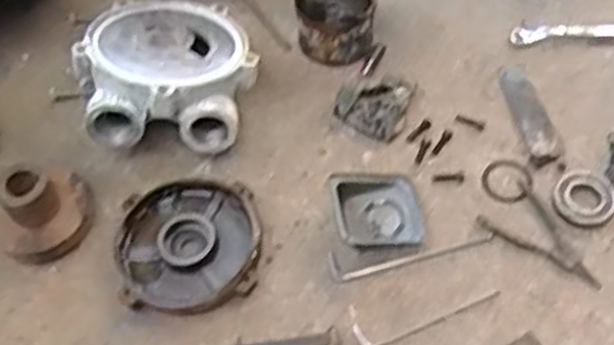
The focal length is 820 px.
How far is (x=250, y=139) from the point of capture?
1013 mm

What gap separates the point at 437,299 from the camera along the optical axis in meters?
0.87

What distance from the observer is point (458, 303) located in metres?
0.87

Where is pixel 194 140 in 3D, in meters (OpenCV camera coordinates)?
(-0.133, -0.038, 0.970)

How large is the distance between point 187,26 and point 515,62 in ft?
1.38

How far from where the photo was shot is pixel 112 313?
2.910 feet

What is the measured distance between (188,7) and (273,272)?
14.88 inches

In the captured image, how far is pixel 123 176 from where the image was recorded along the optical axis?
1005 millimetres

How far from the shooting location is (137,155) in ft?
3.27

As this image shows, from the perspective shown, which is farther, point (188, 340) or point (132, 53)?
point (132, 53)

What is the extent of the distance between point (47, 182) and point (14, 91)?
0.806 feet

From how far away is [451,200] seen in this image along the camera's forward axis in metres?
0.93

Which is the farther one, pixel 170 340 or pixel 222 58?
pixel 222 58

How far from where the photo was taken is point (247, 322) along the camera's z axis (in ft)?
2.84

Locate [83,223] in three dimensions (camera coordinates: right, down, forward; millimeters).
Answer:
(-253, 57, 936)

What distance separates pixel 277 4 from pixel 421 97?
10.70 inches

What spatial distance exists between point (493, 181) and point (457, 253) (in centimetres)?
10.5

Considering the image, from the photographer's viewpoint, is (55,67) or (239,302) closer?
(239,302)

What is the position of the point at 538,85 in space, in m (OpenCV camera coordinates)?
(0.288, -0.109, 1.007)

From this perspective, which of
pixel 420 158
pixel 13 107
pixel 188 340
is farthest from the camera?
pixel 13 107

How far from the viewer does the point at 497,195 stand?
93.0 centimetres

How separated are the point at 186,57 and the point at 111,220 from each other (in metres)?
0.21

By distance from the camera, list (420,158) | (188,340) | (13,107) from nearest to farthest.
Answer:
(188,340) → (420,158) → (13,107)
